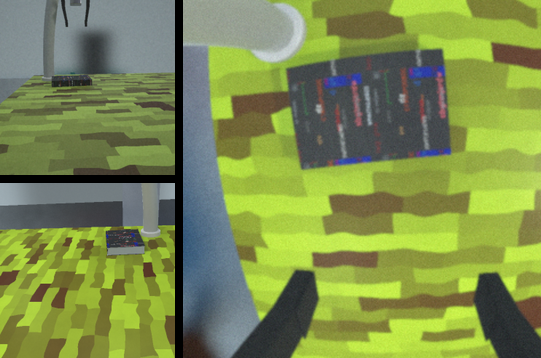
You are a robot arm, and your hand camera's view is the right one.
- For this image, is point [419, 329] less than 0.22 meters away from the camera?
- no
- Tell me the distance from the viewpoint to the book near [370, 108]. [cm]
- 37.3 centimeters
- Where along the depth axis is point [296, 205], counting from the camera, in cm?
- 46.4 centimeters
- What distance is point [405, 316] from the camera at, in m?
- 0.514 meters
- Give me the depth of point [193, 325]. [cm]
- 174.0 centimeters
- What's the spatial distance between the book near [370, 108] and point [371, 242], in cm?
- 22.0 centimeters
